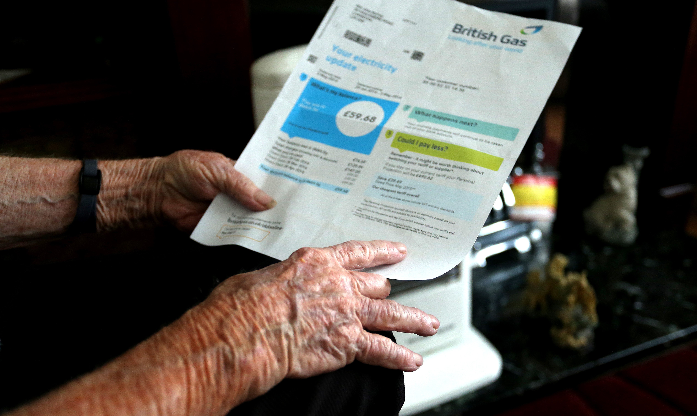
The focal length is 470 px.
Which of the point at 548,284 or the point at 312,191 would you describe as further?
the point at 548,284

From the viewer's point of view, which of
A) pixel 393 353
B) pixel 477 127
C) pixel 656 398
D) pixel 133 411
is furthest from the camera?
pixel 656 398

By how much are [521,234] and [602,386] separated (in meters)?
0.55

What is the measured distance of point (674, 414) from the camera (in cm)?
89

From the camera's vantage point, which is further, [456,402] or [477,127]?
[456,402]

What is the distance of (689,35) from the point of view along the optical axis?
1315 mm

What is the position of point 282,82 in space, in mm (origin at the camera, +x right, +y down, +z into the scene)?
(-108, -207, 770)

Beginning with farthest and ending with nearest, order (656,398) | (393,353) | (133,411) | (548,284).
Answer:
1. (548,284)
2. (656,398)
3. (393,353)
4. (133,411)

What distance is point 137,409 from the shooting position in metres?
0.33

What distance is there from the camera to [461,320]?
1054mm

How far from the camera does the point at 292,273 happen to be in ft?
1.40

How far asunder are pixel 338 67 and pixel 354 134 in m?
0.11

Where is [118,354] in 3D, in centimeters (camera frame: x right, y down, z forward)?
(-23, 15, 47)

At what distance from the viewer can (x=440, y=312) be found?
1.01 m

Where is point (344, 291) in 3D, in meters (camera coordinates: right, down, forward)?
(0.00, 0.08, 0.43)

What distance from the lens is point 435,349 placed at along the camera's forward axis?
1051 millimetres

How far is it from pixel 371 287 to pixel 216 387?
0.16m

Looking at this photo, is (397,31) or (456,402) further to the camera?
(456,402)

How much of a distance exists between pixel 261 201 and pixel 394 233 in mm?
170

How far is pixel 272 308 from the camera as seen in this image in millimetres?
405

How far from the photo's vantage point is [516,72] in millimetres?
539

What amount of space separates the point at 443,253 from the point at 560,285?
0.80 metres

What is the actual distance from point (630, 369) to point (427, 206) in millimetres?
875
